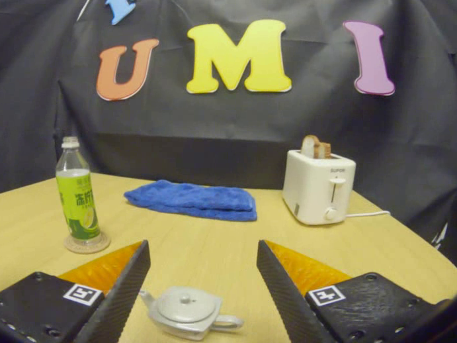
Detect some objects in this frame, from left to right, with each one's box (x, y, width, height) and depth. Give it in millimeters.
- green plastic bottle: [56, 136, 47, 110], 291 mm
- round wooden coaster: [64, 232, 46, 22], 319 mm
- orange letter: [96, 38, 63, 63], 794 mm
- blue towel: [124, 180, 133, 41], 560 mm
- yellow letter: [187, 19, 105, 74], 591 mm
- white toaster: [282, 150, 74, 75], 392 mm

